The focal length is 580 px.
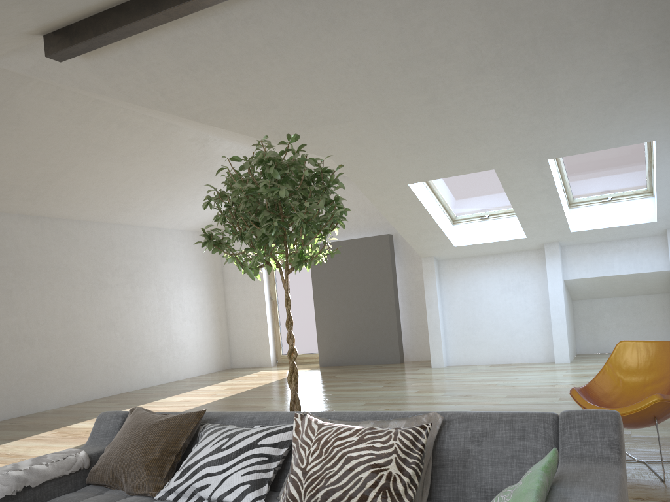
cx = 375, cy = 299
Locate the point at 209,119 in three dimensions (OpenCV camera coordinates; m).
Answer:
(-1.72, -1.87, 6.04)

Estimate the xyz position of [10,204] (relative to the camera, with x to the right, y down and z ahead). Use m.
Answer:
(-4.87, -1.26, 7.76)

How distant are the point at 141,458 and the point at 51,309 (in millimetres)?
6955

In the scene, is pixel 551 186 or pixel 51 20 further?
pixel 551 186

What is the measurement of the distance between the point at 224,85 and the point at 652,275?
600 cm

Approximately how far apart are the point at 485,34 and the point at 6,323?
7040mm

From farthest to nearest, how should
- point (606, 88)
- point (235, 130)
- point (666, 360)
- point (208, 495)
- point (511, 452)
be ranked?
point (235, 130) → point (606, 88) → point (666, 360) → point (208, 495) → point (511, 452)

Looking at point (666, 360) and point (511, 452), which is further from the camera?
point (666, 360)

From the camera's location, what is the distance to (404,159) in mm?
6478

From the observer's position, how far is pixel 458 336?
898 centimetres

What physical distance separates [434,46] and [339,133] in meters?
1.56

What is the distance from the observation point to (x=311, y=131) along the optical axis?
610 cm

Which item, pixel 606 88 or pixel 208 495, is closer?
pixel 208 495

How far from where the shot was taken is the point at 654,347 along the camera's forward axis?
3.77 meters

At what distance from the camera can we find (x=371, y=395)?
6983 mm

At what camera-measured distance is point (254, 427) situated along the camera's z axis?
2.52 metres

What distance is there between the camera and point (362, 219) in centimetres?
1053

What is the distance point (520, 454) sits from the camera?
2051 mm

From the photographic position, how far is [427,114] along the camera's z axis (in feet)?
18.8

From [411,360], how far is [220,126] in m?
5.52

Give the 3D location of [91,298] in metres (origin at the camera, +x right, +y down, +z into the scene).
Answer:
(-4.40, -0.01, 9.02)

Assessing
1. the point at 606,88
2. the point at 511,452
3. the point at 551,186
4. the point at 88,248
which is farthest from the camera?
the point at 88,248

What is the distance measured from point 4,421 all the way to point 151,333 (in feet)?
9.44
